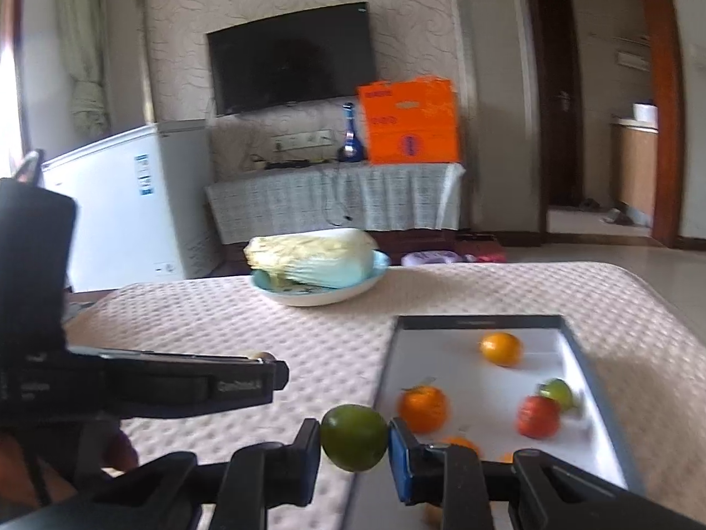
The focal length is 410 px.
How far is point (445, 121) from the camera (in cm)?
155.4
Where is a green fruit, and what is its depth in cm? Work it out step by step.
Pixel: (352, 430)
Edges: (354, 404), (354, 471)
Size in pixels = 471 - 404 = 67 px
Actual size ~ 2.1 cm
Distance from the camera = focal length * actual size / size in pixels = 410 * 2.1 / 67 = 12.9 cm
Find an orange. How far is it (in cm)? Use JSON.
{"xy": [500, 348], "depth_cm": 36.5}
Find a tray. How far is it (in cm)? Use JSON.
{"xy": [429, 348], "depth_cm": 40.4}
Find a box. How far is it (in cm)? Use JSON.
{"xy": [411, 116], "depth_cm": 158.3}
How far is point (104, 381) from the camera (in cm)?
11.6
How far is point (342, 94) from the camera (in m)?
1.883
